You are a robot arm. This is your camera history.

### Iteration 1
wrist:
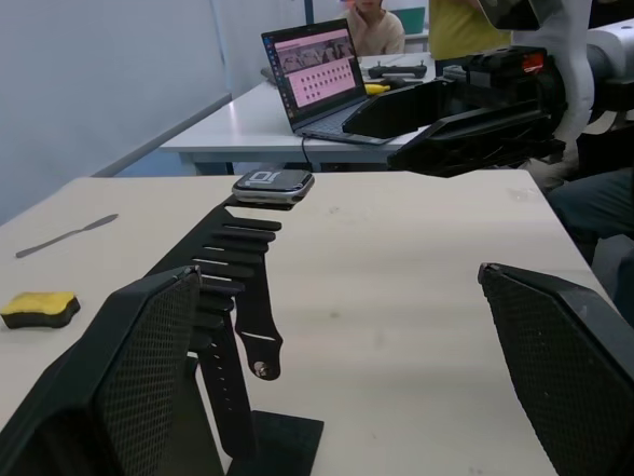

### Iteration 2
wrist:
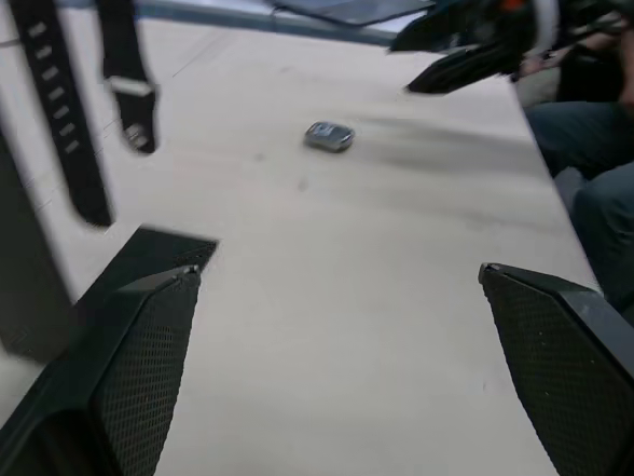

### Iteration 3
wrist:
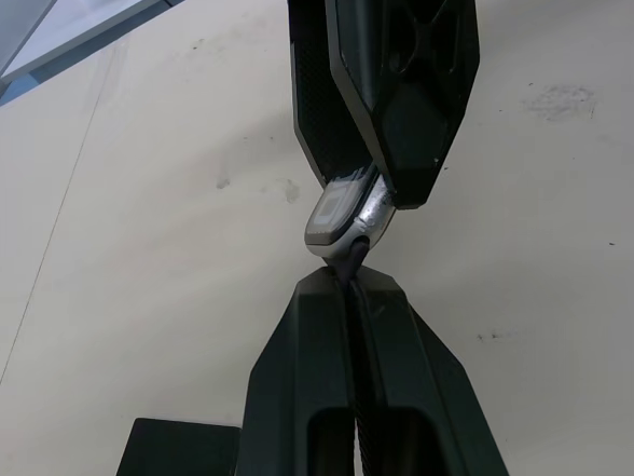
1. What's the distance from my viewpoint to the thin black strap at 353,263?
Around 84 millimetres.
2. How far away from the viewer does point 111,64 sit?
Around 499 millimetres.
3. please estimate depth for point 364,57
Around 81 millimetres.
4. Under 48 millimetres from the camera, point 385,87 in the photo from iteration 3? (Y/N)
N.
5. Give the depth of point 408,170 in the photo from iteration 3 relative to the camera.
Around 86 millimetres.
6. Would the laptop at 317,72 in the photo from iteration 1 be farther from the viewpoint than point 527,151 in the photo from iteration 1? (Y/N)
Y.
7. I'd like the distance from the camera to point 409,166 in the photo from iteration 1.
Around 208 millimetres.
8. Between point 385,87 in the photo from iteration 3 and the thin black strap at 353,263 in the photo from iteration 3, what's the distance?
Around 34 millimetres.
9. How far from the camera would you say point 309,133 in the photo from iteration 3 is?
Around 133 millimetres.
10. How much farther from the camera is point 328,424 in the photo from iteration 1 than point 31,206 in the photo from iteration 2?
166 millimetres.
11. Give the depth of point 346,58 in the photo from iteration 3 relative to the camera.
Around 84 millimetres.
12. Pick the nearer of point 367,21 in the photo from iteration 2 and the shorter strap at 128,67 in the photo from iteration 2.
The shorter strap at 128,67 in the photo from iteration 2.
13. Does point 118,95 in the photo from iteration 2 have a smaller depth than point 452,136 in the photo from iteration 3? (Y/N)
N.
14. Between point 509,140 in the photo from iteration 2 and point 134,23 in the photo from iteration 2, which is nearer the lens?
Point 134,23 in the photo from iteration 2.
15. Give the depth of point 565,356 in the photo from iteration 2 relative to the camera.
Around 71 millimetres.
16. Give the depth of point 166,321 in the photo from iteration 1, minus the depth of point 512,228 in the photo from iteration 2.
-242 millimetres.
